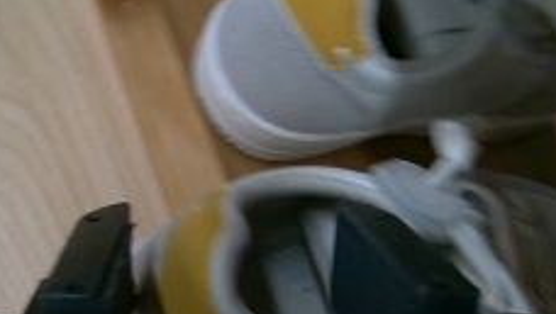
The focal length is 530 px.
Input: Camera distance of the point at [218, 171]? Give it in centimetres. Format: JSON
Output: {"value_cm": 18.0}
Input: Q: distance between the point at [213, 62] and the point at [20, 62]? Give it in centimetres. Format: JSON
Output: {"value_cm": 6.8}
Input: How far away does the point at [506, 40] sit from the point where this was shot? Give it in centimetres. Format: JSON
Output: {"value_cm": 14.9}
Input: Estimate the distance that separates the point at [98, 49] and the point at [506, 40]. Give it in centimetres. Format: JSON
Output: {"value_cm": 12.7}
